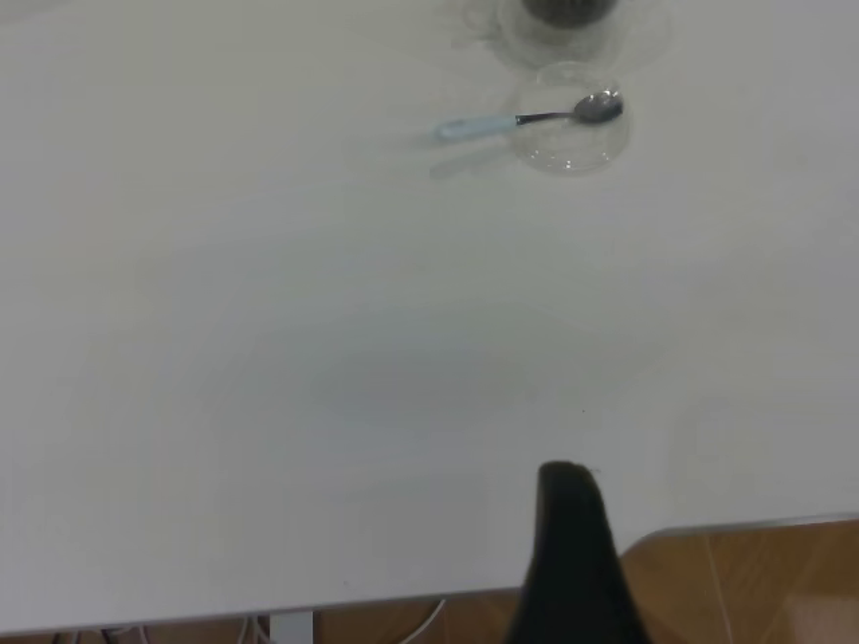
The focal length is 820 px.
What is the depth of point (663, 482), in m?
0.47
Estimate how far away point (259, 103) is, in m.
0.59
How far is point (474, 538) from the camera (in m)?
0.46
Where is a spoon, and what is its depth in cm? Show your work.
Position in the image: (597, 108)
Edge pixels: (442, 139), (623, 102)
Size in pixels = √((623 - 442)² + (139 - 102)²) = 185 px
True size ≈ 12.9 cm
Depth = focal length · true size / size in pixels = 820 · 12.9 / 185 = 57.2 cm
